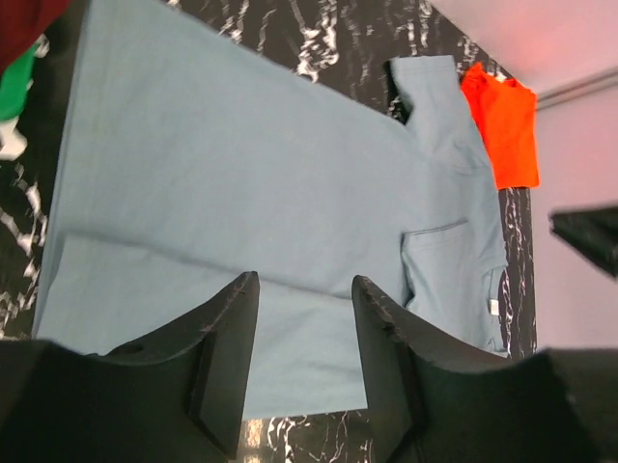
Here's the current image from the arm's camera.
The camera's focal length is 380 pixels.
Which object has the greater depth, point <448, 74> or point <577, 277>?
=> Point <577, 277>.
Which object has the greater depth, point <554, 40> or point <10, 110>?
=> Point <554, 40>.
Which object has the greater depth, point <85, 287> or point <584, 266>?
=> Point <584, 266>.
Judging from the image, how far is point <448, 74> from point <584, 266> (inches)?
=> 18.8 inches.
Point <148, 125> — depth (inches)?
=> 12.7 inches.
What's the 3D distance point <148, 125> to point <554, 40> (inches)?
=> 30.0 inches.
